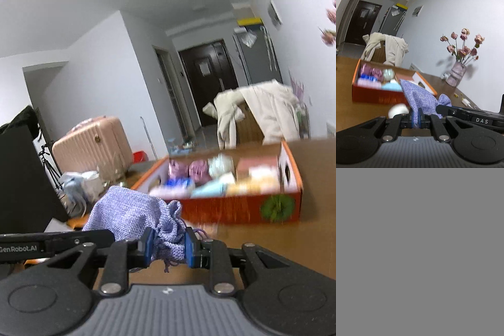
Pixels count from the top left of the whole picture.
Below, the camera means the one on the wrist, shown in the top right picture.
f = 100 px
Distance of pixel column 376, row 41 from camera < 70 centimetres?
no
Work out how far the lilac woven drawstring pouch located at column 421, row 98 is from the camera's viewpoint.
approximately 16.4 centimetres
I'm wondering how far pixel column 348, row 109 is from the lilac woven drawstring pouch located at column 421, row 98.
approximately 22.1 centimetres
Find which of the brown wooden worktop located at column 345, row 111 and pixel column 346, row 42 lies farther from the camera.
pixel column 346, row 42
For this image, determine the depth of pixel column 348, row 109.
approximately 21.6 centimetres
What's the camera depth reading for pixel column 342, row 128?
approximately 15.8 centimetres
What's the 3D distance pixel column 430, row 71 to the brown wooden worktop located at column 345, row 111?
approximately 119.7 centimetres
